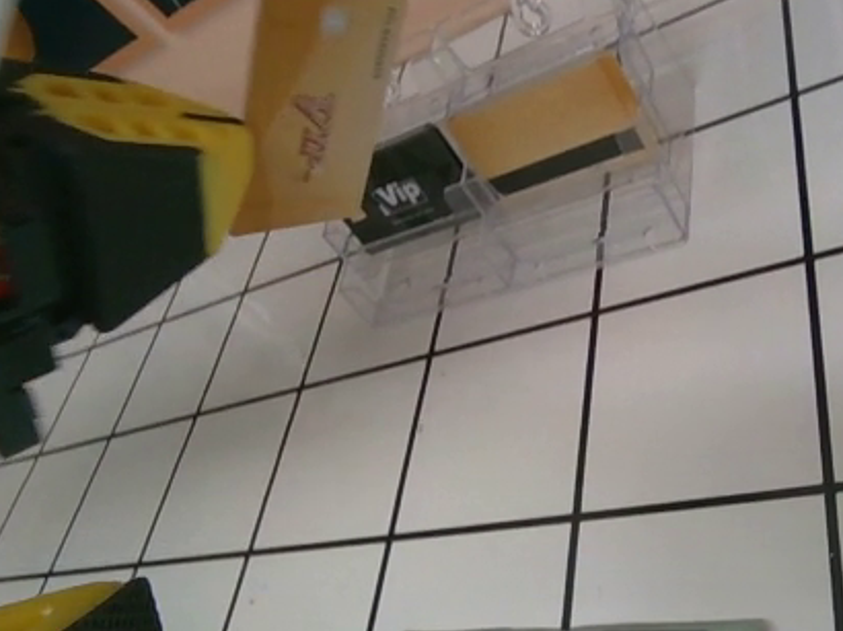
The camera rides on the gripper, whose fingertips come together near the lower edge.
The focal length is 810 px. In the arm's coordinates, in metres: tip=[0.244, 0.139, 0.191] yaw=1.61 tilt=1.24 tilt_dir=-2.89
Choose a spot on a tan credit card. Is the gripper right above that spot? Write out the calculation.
Tan credit card: pixel (317, 109)
Going straight down, the gripper lands: below the image
Error right in the image ≈ -0.084 m
Error up in the image ≈ 0.178 m
Image right, in the arm's axes = (cos(yaw), sin(yaw)) = (cos(1.61), sin(1.61)) = (-0.039, 0.999)
Image up, in the arm's axes = (-sin(yaw), cos(yaw)) = (-0.999, -0.039)
Move = error right × image right + error up × image up = -0.084 × (-0.039, 0.999) + 0.178 × (-0.999, -0.039) = (-0.175, -0.091) m
New position = tip + move = (0.244, 0.139) + (-0.175, -0.091) = (0.069, 0.048) m
Distance to move = √((-0.175)² + (-0.091)²) = 0.197 m
Lined up (within 0.02 m)? 0.197 ≥ 0.02, so no
